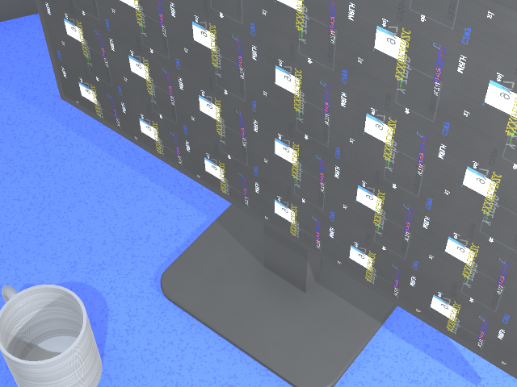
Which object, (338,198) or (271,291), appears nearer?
(338,198)

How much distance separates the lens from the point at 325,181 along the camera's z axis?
76.7cm

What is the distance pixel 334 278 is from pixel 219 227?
0.14 m

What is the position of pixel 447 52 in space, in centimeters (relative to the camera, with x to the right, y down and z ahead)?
(12.2, -9.1, 58.2)

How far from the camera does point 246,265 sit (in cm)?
96.8

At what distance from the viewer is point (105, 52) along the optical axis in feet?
2.84

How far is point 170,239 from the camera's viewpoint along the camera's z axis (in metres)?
1.00

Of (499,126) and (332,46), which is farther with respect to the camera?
(332,46)

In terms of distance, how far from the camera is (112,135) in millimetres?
1101

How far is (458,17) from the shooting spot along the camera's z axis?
1.828ft

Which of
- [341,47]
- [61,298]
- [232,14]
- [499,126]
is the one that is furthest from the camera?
[61,298]

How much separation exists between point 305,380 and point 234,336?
8.6 centimetres

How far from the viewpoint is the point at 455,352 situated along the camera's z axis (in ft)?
2.99

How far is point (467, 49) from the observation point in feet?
1.87

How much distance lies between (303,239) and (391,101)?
240 mm

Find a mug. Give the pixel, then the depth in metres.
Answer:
(47, 335), 0.917 metres

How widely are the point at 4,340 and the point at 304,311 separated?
0.977ft

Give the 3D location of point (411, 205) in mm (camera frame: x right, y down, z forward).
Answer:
(121, 10, 713)
